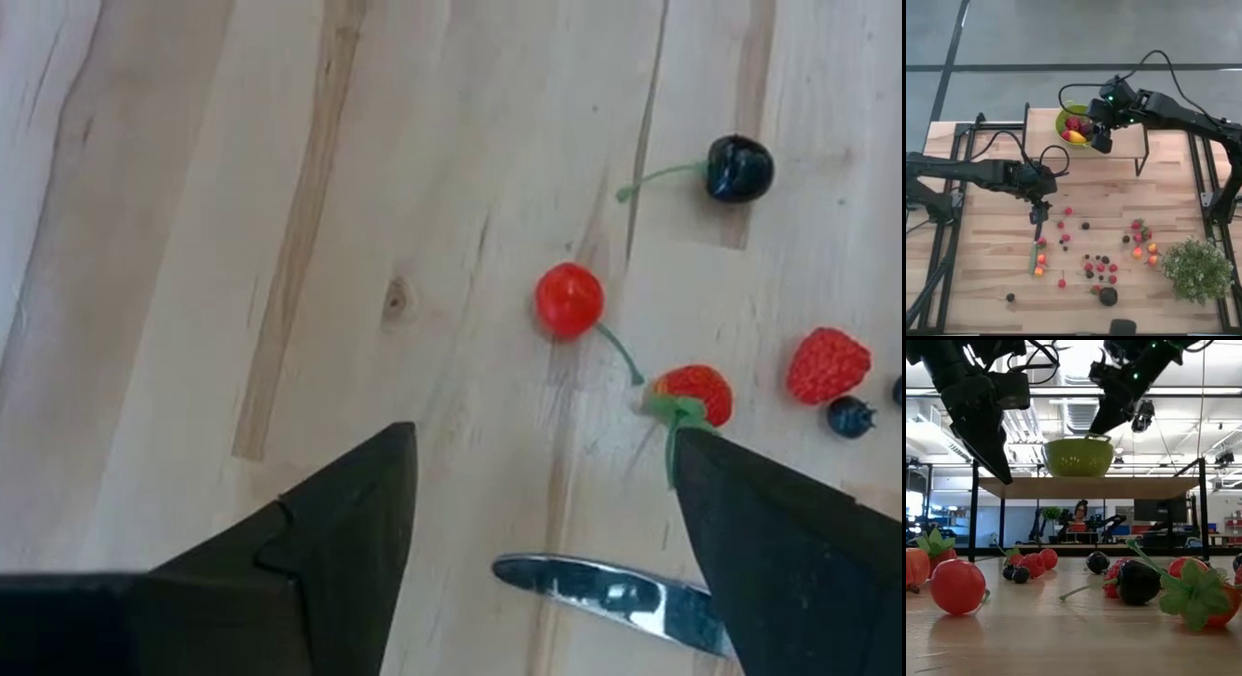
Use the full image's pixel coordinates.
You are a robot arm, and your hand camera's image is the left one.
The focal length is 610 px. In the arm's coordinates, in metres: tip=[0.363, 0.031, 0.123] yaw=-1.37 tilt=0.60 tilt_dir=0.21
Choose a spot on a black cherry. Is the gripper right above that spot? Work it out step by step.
Black cherry: at (739, 169)
Going straight down, the gripper lands at: (524, 474)
Offset right in the picture ~ 0.078 m
Offset up in the picture ~ 0.106 m
Picture right, in the arm's axes = (cos(yaw), sin(yaw)) = (cos(-1.37), sin(-1.37)) = (0.199, -0.980)
Picture up, in the arm's axes = (-sin(yaw), cos(yaw)) = (0.980, 0.199)
Move = offset right * picture right + offset up * picture up = 0.078 * (0.199, -0.980) + 0.106 * (0.980, 0.199) = (0.119, -0.055) m
Target = tip + move = (0.363, 0.031) + (0.119, -0.055) = (0.482, -0.024) m
Distance to move = sqrt(0.119**2 + (-0.055)**2) = 0.131 m
Lined up (within 0.02 m)? 0.131 >= 0.02, so no
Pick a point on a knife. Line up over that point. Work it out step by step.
Knife: at (609, 592)
Going straight down, the gripper lands at: (524, 474)
Offset right in the picture ~ 0.029 m
Offset up in the picture ~ -0.040 m
Picture right, in the arm's axes = (cos(yaw), sin(yaw)) = (cos(-1.37), sin(-1.37)) = (0.199, -0.980)
Picture up, in the arm's axes = (-sin(yaw), cos(yaw)) = (0.980, 0.199)
Move = offset right * picture right + offset up * picture up = 0.029 * (0.199, -0.980) + (-0.040) * (0.980, 0.199) = (-0.033, -0.036) m
Target = tip + move = (0.363, 0.031) + (-0.033, -0.036) = (0.330, -0.005) m
Distance to move = sqrt((-0.033)**2 + (-0.036)**2) = 0.049 m
Lined up before the move (within 0.02 m)? 0.049 >= 0.02, so no
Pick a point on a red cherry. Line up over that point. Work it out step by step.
Red cherry: at (570, 299)
Going straight down, the gripper lands at: (524, 474)
Offset right in the picture ~ 0.016 m
Offset up in the picture ~ 0.058 m
Picture right, in the arm's axes = (cos(yaw), sin(yaw)) = (cos(-1.37), sin(-1.37)) = (0.199, -0.980)
Picture up, in the arm's axes = (-sin(yaw), cos(yaw)) = (0.980, 0.199)
Move = offset right * picture right + offset up * picture up = 0.016 * (0.199, -0.980) + 0.058 * (0.980, 0.199) = (0.060, -0.004) m
Target = tip + move = (0.363, 0.031) + (0.060, -0.004) = (0.423, 0.027) m
Distance to move = sqrt(0.060**2 + (-0.004)**2) = 0.060 m
Lined up before the move (within 0.02 m)? 0.060 >= 0.02, so no
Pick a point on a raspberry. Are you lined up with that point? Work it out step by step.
Raspberry: at (827, 367)
Going straight down, the gripper lands at: (524, 474)
Offset right in the picture ~ 0.104 m
Offset up in the picture ~ 0.035 m
Picture right, in the arm's axes = (cos(yaw), sin(yaw)) = (cos(-1.37), sin(-1.37)) = (0.199, -0.980)
Picture up, in the arm's axes = (-sin(yaw), cos(yaw)) = (0.980, 0.199)
Move = offset right * picture right + offset up * picture up = 0.104 * (0.199, -0.980) + 0.035 * (0.980, 0.199) = (0.055, -0.095) m
Target = tip + move = (0.363, 0.031) + (0.055, -0.095) = (0.418, -0.064) m
Distance to move = sqrt(0.055**2 + (-0.095)**2) = 0.110 m
Lined up (within 0.02 m)? 0.110 >= 0.02, so no
